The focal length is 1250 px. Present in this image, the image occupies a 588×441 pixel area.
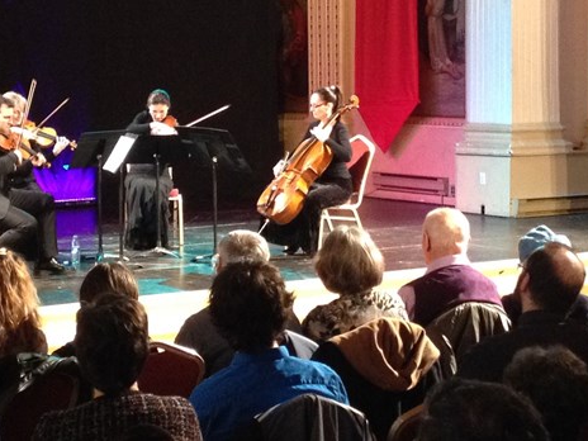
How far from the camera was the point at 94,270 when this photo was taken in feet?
12.3

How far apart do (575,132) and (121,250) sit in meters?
5.00

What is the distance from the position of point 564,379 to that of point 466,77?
8998 mm

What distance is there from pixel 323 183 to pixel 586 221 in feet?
9.06

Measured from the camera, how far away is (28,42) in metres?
11.9

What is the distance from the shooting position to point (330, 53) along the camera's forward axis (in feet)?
43.2

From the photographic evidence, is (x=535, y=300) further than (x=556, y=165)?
No

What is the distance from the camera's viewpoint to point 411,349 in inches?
133

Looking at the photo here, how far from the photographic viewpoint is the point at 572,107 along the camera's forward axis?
11317 millimetres

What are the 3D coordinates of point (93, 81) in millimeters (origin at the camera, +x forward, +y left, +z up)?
(12451, 1996, 1379)

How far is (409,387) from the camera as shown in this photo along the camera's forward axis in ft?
11.0

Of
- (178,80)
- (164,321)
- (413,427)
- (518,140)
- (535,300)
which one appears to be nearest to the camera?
(413,427)

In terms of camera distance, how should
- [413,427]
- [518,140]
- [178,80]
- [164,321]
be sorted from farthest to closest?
[178,80], [518,140], [164,321], [413,427]

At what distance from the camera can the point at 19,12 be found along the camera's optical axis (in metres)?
11.8

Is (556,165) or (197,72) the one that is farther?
(197,72)

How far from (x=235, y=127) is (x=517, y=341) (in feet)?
34.7

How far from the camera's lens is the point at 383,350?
335cm

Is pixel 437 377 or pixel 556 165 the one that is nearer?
pixel 437 377

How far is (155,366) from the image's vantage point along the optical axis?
354 cm

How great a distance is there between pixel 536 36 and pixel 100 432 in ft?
28.9

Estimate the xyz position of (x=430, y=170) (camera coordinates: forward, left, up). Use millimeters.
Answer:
(12155, -1319, 485)

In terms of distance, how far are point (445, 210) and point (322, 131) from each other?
12.8 feet

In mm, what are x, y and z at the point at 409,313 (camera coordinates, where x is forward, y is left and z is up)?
(4197, -388, -312)
